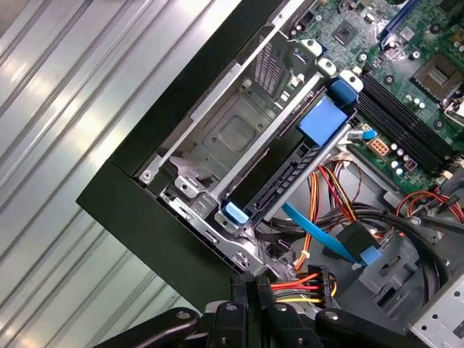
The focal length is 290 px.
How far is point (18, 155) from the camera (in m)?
0.358
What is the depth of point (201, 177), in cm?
23.9
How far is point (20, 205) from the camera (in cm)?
36.1
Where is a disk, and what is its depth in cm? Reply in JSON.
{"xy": [286, 174], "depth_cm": 19.4}
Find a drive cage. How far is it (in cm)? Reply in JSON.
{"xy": [225, 137], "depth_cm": 34.1}
